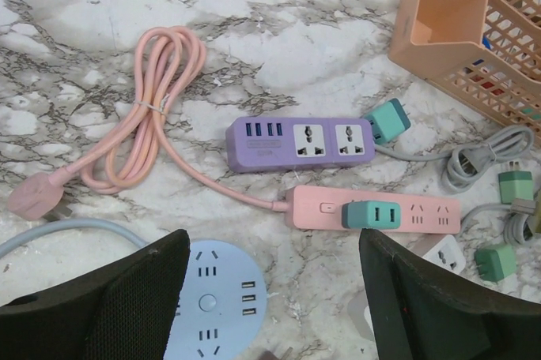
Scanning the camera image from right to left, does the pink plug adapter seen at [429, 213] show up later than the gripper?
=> No
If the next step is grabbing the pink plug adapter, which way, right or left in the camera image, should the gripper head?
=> Right
